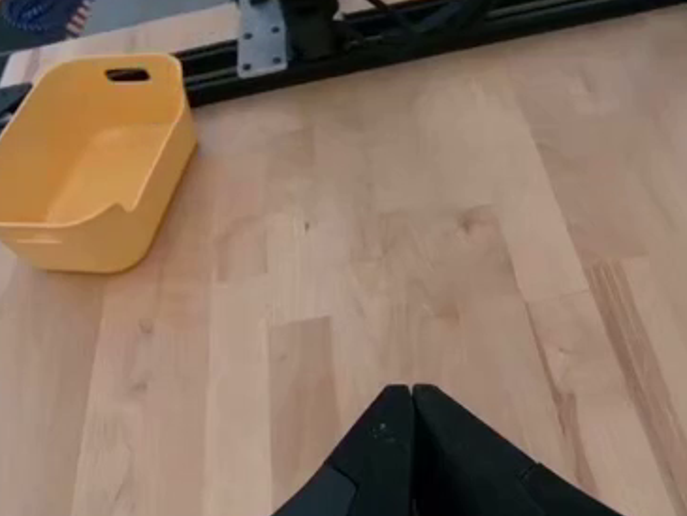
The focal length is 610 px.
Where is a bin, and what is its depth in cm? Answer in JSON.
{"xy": [85, 161], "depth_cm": 59.8}
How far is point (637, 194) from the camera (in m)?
0.459
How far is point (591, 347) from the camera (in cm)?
40.0
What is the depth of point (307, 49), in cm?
58.6
